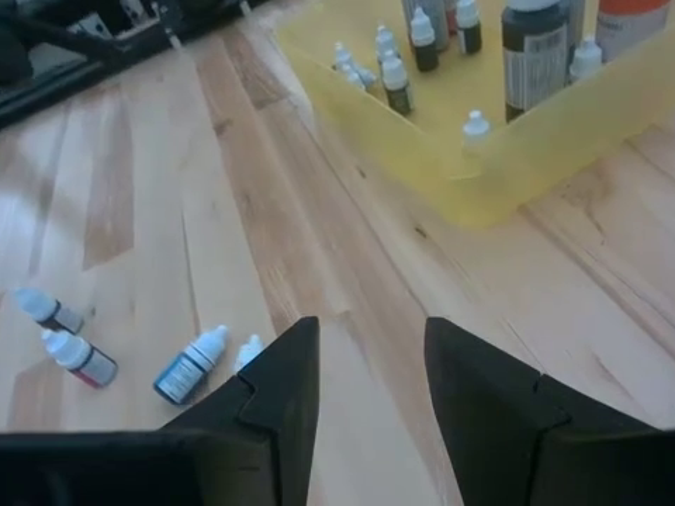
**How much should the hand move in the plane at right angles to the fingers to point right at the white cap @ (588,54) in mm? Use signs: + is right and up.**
(139, 73)

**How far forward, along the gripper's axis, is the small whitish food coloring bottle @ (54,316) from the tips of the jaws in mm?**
168

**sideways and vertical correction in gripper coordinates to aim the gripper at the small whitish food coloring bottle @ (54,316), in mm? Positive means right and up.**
(-191, -86)

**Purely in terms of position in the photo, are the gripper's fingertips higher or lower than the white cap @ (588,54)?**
lower

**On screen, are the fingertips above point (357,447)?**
yes

